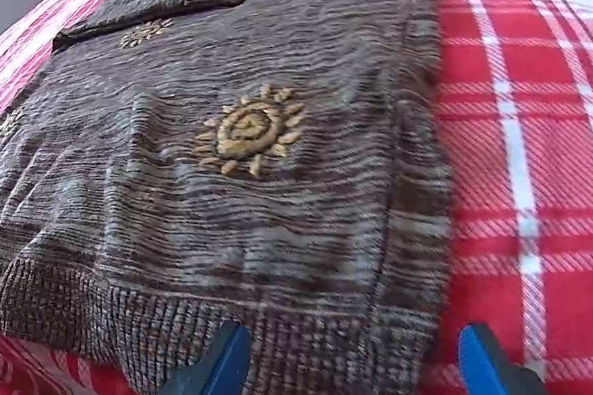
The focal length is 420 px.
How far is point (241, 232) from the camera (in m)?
0.15
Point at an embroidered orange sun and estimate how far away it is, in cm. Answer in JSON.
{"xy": [252, 133], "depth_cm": 18.1}
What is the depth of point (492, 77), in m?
0.18
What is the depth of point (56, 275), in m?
0.16
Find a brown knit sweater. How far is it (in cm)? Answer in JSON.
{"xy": [222, 145], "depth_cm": 18.1}
